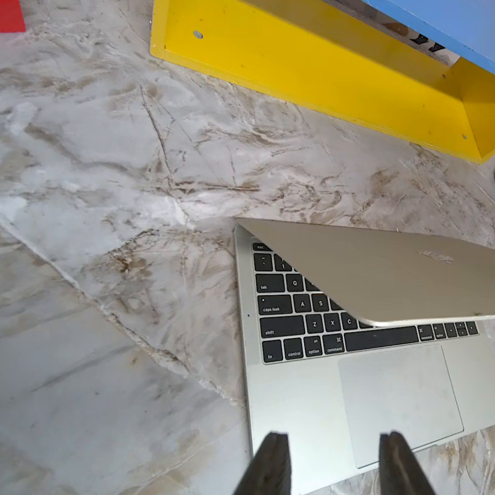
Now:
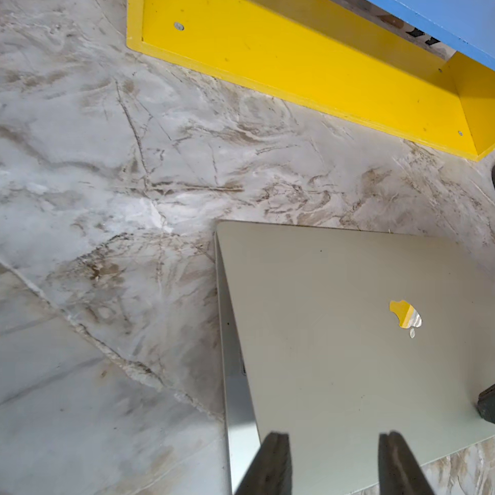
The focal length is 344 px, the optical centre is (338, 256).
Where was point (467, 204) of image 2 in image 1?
[471, 205]
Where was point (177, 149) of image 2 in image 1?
[197, 150]
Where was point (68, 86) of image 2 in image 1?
[97, 91]
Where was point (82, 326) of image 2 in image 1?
[114, 315]
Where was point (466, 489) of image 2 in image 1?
[474, 478]
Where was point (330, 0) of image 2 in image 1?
[337, 9]
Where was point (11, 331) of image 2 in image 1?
[50, 319]
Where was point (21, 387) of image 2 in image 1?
[59, 371]
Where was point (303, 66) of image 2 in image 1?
[313, 71]
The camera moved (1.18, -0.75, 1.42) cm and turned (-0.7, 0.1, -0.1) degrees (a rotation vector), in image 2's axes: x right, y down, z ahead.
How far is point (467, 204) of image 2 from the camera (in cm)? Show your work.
Same point in image 1: (471, 205)
Lens distortion: small
Corrected for the turn = (471, 205) rotated by (0.7, -0.1, 0.1) degrees = (471, 201)
Shift in x = 471 − 467 = 4 px, too small to triangulate
Depth ≈ 51.1 cm
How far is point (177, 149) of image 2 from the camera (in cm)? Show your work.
Same point in image 1: (197, 150)
Lens distortion: small, but non-square pixels can throw off triangulation
Depth ≈ 30.6 cm
